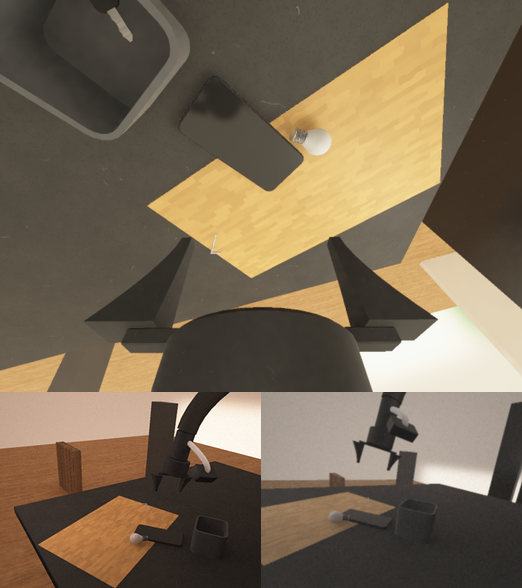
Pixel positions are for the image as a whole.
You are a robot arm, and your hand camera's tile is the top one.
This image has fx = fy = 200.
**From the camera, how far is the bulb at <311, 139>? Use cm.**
It's roughly 24.2 centimetres from the lens.

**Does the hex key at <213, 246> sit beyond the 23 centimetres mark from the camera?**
yes

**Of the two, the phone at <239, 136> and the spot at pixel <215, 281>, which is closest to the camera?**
The phone at <239, 136> is nearer the lens.

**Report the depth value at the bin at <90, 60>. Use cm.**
Roughly 18.2 centimetres from the viewpoint.

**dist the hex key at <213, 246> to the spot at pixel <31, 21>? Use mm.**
I get 321 millimetres.

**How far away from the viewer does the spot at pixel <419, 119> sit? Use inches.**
Estimated at 11.2 inches.

